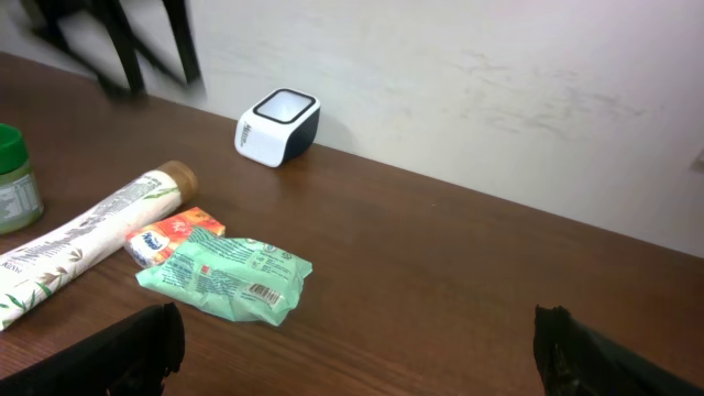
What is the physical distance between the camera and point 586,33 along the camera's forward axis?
1.518 feet

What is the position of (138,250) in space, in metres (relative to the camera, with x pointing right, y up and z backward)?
(-0.182, -0.046, -0.307)

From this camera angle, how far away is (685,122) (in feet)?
1.564

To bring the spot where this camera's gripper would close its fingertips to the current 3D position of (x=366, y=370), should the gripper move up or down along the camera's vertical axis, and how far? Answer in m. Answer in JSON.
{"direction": "down", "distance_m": 0.098}

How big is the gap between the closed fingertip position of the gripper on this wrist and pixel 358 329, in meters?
0.225

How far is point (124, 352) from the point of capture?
0.076 meters

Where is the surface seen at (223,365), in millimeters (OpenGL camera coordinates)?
(-89, -121, -254)

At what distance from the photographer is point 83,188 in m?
0.404

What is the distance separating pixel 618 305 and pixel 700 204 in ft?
0.842

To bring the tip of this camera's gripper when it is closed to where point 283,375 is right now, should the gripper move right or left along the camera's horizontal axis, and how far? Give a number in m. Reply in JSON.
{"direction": "left", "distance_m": 0.047}

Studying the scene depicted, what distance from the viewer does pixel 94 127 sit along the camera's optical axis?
54.2 cm

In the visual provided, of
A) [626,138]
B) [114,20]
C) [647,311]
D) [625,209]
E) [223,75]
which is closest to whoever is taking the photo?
[114,20]

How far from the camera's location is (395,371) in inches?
10.89

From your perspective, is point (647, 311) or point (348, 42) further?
point (348, 42)

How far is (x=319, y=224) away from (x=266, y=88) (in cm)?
32.3

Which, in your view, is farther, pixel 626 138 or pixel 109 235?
pixel 626 138

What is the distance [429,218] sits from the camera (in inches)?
19.54

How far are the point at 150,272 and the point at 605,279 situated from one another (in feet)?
1.678

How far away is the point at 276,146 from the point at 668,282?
1.849 feet

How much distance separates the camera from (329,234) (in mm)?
418

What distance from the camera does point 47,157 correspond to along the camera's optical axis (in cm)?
44.3

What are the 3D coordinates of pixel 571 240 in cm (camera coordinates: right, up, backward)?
(32.5, -6.4, -51.8)

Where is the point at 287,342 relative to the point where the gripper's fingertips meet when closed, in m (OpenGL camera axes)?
(-0.048, -0.080, -0.186)

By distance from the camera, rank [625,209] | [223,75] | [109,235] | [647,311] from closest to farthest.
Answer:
[109,235]
[647,311]
[625,209]
[223,75]

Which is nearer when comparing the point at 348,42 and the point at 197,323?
the point at 197,323

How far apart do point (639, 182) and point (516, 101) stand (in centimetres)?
22.0

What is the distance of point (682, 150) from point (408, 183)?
38.1cm
